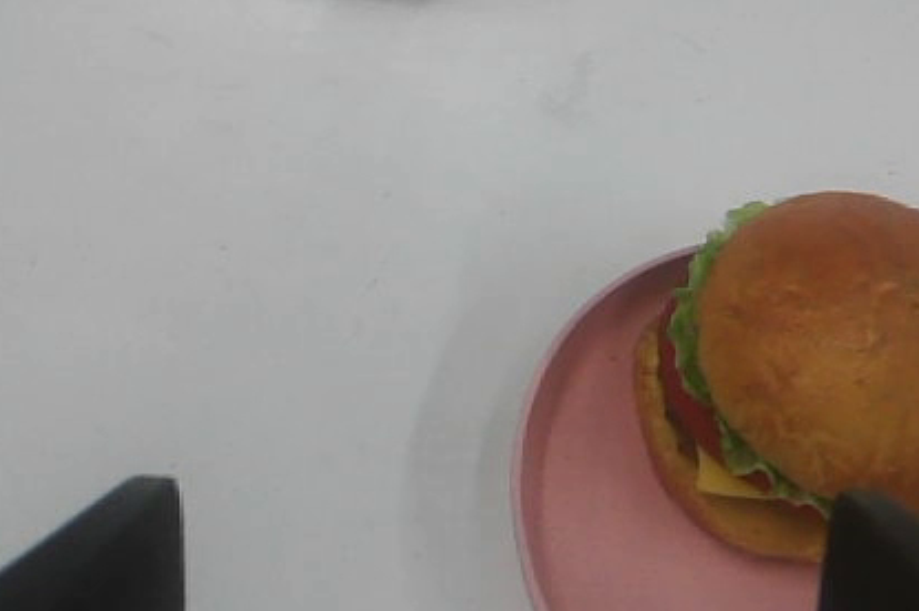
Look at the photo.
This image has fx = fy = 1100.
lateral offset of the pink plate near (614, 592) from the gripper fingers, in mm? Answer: Roughly 34 mm right.
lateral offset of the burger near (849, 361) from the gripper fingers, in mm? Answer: Roughly 94 mm right.
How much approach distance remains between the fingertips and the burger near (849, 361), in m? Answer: 0.17 m in the pointing direction.
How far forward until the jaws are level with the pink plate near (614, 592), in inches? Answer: 7 in along the approach axis.
